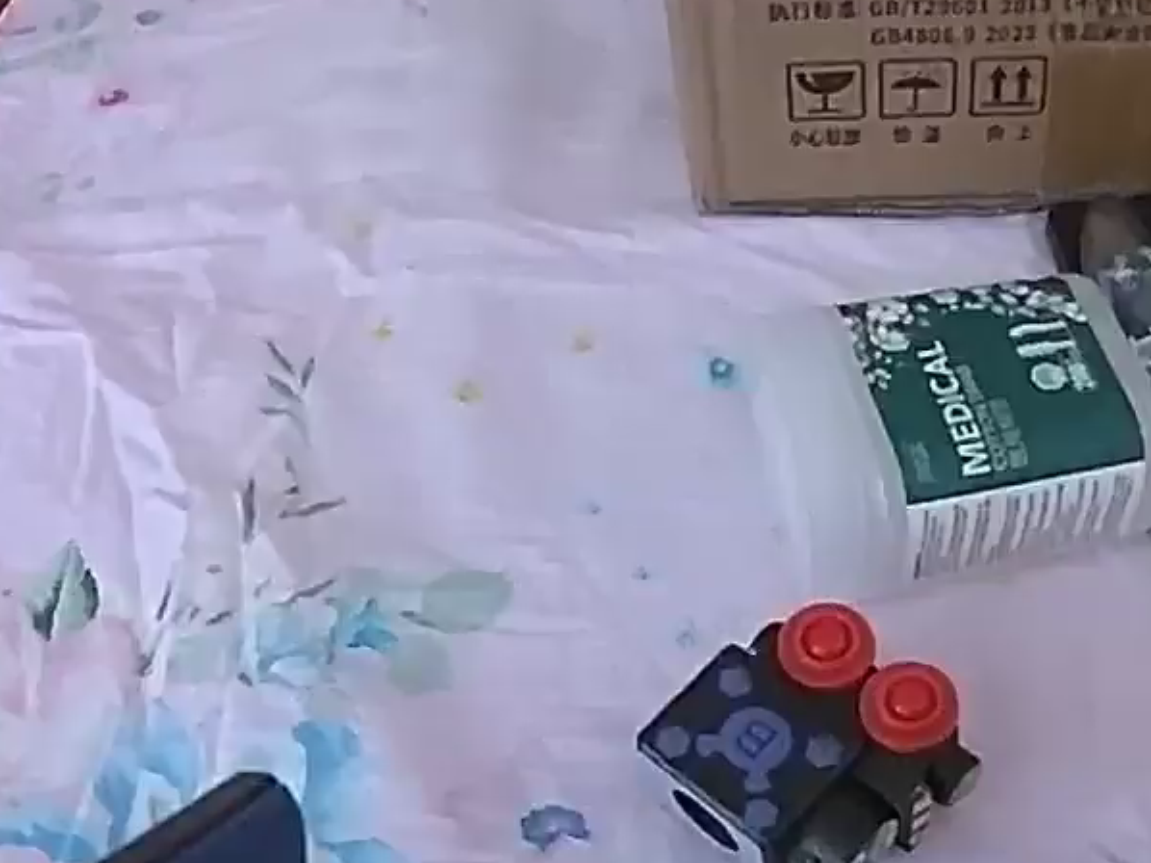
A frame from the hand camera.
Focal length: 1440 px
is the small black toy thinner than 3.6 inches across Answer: Yes.
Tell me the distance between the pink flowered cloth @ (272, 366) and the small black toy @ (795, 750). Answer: 7.3 inches.
